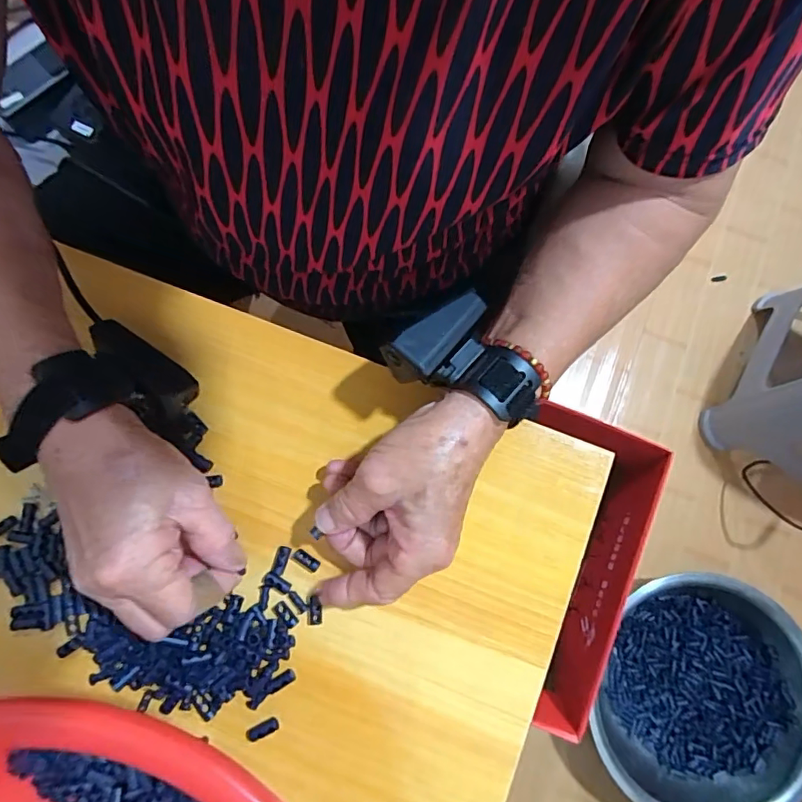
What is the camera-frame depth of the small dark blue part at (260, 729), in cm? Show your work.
Opposite edges: (246, 738), (278, 721)
Actual size across the line of sight ≈ 2.4 cm
Size in the image = √((278 - 246)² + (738 - 721)²) = 36 px
Focal length ≈ 510 px
Distance = focal length × actual size / size in the image = 510 × 2.4 / 36 = 34.0 cm
